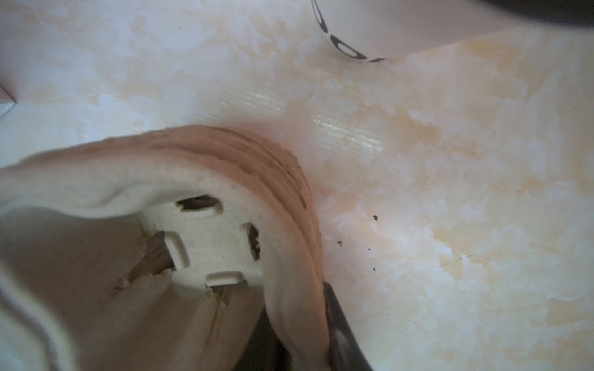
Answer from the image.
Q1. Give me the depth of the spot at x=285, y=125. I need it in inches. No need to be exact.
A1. About 5 inches

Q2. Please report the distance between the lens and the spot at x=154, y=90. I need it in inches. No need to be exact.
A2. About 5 inches

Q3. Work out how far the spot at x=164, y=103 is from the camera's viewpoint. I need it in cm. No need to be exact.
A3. About 12 centimetres

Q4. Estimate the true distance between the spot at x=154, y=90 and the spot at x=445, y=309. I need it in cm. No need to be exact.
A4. About 26 centimetres

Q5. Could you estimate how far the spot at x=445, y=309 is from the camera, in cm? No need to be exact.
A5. About 17 centimetres

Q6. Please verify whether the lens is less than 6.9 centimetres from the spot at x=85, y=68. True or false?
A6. False

